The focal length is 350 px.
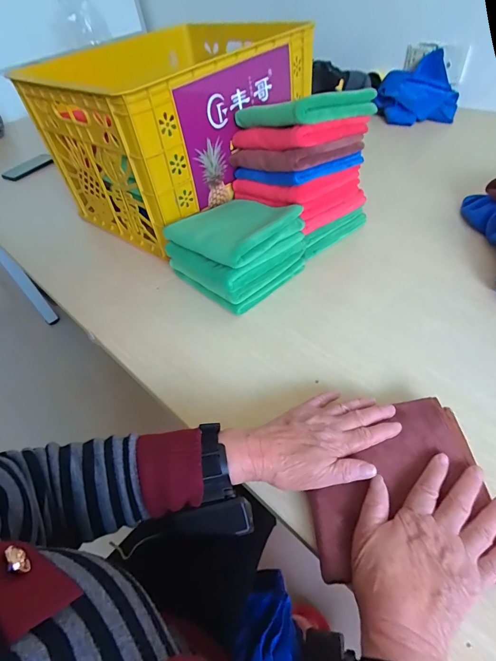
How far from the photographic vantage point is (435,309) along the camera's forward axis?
52.3cm

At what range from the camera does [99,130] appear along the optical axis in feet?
1.907

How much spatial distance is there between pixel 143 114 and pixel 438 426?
0.563 metres

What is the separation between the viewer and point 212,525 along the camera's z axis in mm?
323

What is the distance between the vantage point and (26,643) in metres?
0.153

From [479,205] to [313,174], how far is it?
0.359 m

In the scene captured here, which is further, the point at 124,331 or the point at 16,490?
the point at 124,331

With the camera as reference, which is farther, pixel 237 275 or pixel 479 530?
pixel 237 275

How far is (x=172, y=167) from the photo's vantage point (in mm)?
579

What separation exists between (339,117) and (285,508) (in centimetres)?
57.8

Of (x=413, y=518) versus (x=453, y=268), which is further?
(x=453, y=268)

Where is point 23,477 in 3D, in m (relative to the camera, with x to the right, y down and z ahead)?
(-0.184, 0.121, 0.287)

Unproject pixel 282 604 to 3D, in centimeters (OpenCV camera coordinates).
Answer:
(4.6, 36.5, 46.6)

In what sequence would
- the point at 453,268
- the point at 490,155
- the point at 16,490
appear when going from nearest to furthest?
the point at 16,490
the point at 453,268
the point at 490,155

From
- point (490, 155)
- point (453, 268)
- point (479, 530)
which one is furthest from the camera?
point (490, 155)

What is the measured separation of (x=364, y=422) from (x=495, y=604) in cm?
17.4

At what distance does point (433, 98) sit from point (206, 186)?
3.222 ft

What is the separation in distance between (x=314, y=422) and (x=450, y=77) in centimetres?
132.9

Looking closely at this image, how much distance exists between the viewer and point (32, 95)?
0.681m

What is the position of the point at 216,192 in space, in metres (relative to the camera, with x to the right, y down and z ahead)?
(-0.060, -0.266, 0.671)

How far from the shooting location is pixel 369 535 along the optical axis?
295mm

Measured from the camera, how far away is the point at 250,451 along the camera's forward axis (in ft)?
1.107

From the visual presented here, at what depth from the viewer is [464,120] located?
3.511ft
